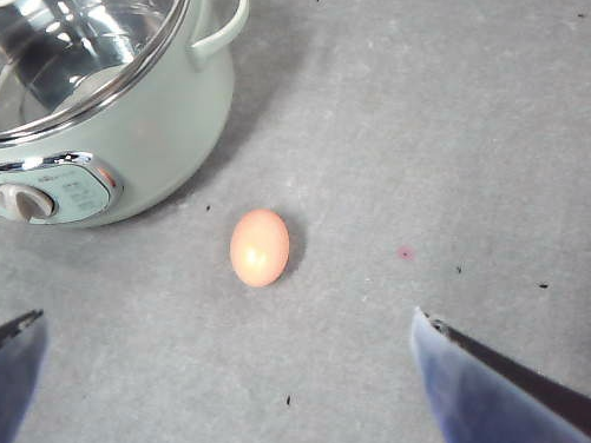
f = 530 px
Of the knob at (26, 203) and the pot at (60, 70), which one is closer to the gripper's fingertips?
the knob
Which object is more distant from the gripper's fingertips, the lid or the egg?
the lid
